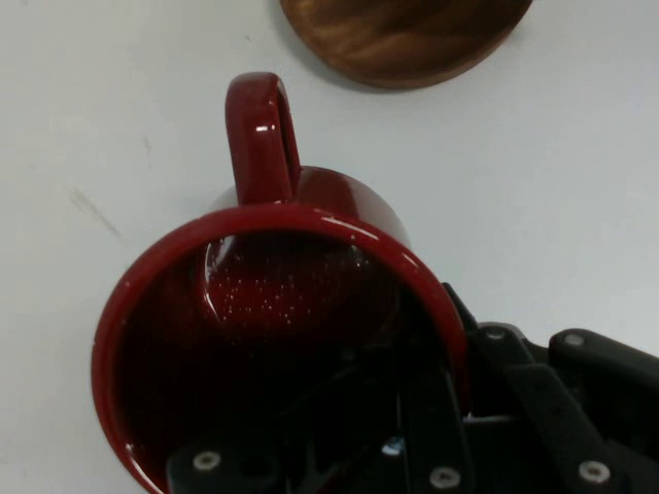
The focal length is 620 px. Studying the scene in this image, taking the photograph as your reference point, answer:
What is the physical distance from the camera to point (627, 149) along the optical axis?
324mm

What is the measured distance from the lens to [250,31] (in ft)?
1.205

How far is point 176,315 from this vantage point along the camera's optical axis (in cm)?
19.3

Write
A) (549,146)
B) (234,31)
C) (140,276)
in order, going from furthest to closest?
(234,31)
(549,146)
(140,276)

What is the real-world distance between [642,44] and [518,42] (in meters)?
0.064

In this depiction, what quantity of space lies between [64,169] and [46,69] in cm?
6.6

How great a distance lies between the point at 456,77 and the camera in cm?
34.4

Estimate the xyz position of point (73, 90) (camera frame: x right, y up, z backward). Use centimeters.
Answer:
(-15.3, 9.4, -37.5)

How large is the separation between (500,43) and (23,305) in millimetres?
301

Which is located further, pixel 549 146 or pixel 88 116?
pixel 88 116

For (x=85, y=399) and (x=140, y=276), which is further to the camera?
(x=85, y=399)

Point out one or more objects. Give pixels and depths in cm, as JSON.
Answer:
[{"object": "red mug", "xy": [279, 329], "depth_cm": 21.2}]

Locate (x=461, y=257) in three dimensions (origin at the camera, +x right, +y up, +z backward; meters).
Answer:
(0.069, -0.006, -0.325)

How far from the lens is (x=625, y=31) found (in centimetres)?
33.7

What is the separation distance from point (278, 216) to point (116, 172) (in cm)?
25.3

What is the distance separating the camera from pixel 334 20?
33.8 centimetres

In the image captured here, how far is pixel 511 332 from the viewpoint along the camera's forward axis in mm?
150

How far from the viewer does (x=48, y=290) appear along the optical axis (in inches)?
13.94
